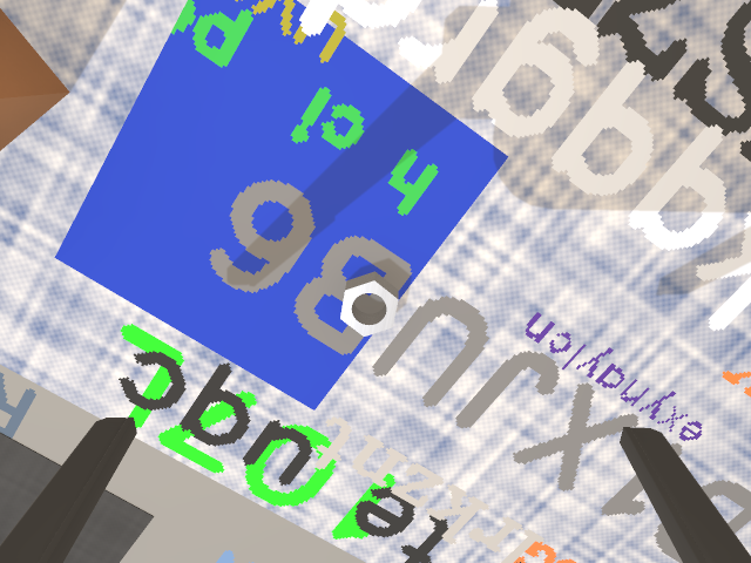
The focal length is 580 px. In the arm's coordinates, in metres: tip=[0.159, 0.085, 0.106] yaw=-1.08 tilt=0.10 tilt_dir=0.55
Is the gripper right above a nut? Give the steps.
Nut: at (369, 319)
Where the gripper would land: (379, 346)
Gap right in the picture ≈ -0.003 m
Gap up in the picture ≈ 0.009 m
Picture right, in the arm's axes = (cos(yaw), sin(yaw)) = (cos(-1.08), sin(-1.08)) = (0.471, -0.882)
Picture up, in the arm's axes = (-sin(yaw), cos(yaw)) = (0.882, 0.471)
Move = gap right × picture right + gap up × picture up = -0.003 × (0.471, -0.882) + 0.009 × (0.882, 0.471) = (0.007, 0.007) m
Target = tip + move = (0.159, 0.085) + (0.007, 0.007) = (0.166, 0.092) m
Length of the move = √(0.007² + 0.007²) = 0.010 m
Lined up (within 0.02 m)? 0.010 < 0.02, so yes
